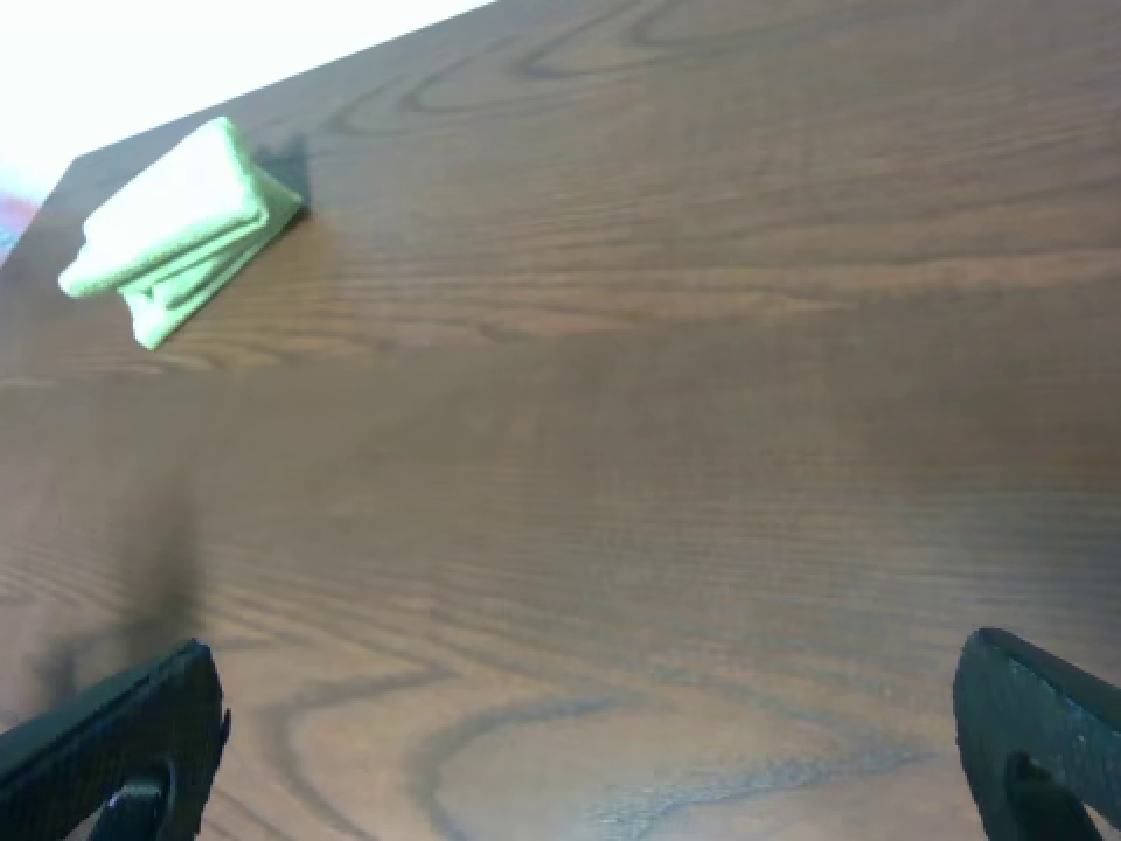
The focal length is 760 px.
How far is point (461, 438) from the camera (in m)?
0.41
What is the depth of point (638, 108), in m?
0.47
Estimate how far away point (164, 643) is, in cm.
44.1
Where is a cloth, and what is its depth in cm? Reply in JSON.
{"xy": [176, 232], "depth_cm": 59.5}
